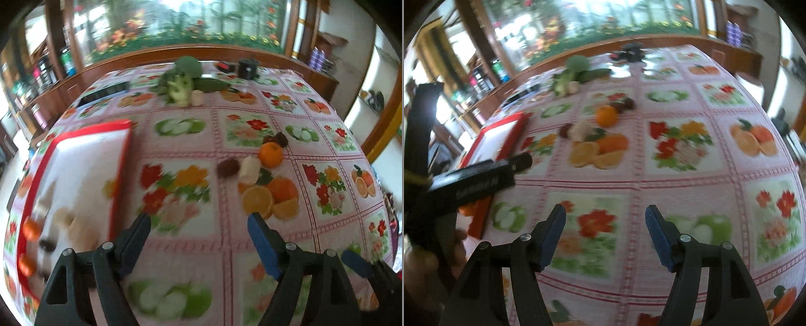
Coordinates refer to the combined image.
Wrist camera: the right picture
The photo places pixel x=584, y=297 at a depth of eleven centimetres.
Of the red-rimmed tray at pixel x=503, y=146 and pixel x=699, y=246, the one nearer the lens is pixel x=699, y=246.
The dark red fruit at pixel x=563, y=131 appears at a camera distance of twenty-four centimetres.
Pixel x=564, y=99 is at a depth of thirty-four centimetres.
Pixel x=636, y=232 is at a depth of fourteen centimetres.
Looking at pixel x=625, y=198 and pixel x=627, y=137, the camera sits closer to pixel x=625, y=198.
